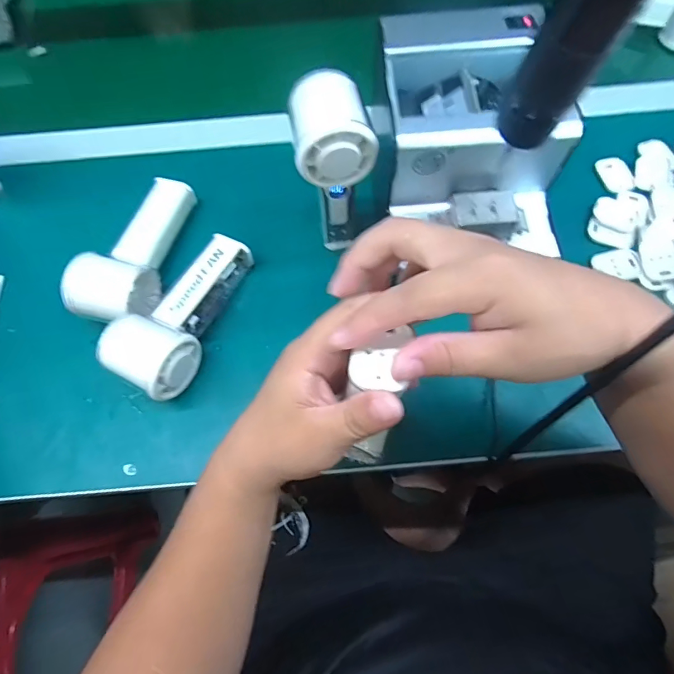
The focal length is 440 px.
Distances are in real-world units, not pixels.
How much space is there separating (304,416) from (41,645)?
0.708m

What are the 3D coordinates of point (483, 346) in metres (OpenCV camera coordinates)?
(0.068, 0.005, 0.204)

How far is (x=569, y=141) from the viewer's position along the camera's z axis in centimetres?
29.2

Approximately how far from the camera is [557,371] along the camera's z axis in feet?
0.653

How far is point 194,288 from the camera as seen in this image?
380mm

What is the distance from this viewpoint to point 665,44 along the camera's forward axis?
0.519 m

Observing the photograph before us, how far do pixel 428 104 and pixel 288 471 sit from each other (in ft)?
0.962

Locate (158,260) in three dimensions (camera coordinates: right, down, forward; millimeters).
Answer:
(-164, -70, 403)

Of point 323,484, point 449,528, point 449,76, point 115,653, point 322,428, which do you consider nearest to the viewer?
point 322,428

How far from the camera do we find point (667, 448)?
25.2 cm

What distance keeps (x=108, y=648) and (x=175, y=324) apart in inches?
8.70

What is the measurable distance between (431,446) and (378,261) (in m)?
0.198

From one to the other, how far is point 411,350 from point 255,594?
0.678ft

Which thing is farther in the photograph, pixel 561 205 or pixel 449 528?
pixel 449 528

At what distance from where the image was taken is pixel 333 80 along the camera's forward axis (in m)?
0.301

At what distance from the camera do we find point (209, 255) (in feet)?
1.294

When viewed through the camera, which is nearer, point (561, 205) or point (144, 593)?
point (144, 593)

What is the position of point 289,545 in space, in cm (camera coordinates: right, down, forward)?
(-5.0, 22.2, 46.7)

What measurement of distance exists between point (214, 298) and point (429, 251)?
0.776ft

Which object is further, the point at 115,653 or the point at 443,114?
the point at 443,114

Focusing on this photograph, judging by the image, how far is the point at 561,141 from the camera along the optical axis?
0.971ft

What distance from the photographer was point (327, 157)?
306 millimetres

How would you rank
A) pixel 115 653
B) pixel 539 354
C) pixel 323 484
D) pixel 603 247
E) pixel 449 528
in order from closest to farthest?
pixel 539 354
pixel 115 653
pixel 603 247
pixel 323 484
pixel 449 528
